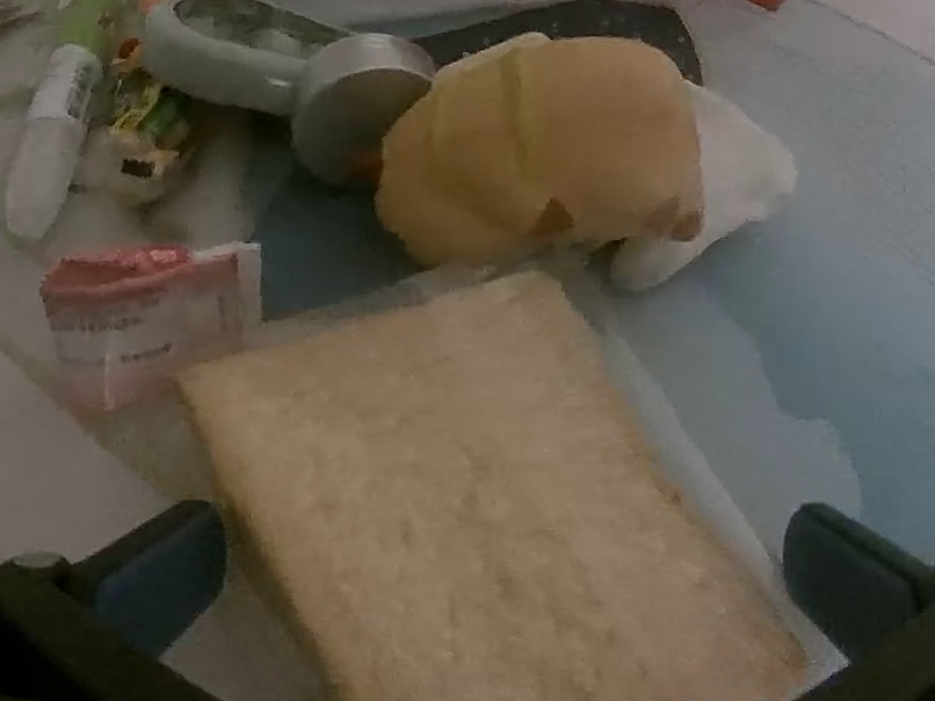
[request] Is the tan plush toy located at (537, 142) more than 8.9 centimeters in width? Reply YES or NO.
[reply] NO
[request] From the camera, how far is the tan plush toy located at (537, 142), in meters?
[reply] Maybe 0.167 meters.
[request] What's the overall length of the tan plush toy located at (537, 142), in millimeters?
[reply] About 67 millimeters, I think.
